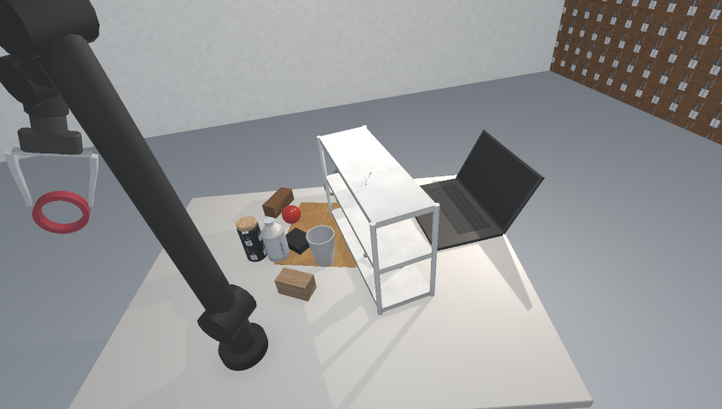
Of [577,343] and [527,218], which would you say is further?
[527,218]

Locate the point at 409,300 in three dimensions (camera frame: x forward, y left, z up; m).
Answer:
(0.964, -0.130, -0.255)

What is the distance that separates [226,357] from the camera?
847 millimetres

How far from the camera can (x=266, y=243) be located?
1090 millimetres

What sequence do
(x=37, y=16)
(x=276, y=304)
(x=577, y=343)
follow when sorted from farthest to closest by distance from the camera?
(x=577, y=343) → (x=276, y=304) → (x=37, y=16)

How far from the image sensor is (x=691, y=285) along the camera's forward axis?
2.021 m

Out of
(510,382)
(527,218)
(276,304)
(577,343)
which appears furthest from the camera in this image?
(527,218)

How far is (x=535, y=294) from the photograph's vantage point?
959 mm

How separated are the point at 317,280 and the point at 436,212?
0.440m

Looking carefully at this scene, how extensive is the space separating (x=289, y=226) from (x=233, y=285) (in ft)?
1.535

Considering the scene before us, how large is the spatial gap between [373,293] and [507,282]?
1.219 ft

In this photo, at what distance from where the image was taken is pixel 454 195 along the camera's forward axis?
1316 mm

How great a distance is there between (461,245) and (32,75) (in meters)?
1.058

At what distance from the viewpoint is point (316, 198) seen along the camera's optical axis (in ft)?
4.588

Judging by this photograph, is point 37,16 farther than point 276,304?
No

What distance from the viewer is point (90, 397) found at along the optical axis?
0.833 meters

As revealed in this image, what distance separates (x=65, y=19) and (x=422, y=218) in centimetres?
100.4

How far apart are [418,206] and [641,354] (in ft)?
5.551

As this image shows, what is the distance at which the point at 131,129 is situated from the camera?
56.8cm

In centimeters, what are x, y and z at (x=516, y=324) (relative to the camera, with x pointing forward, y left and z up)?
(89.3, -38.3, -29.5)

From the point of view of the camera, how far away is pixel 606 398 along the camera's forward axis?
1594mm

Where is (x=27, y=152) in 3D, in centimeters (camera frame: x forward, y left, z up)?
(71.5, 65.7, 10.2)
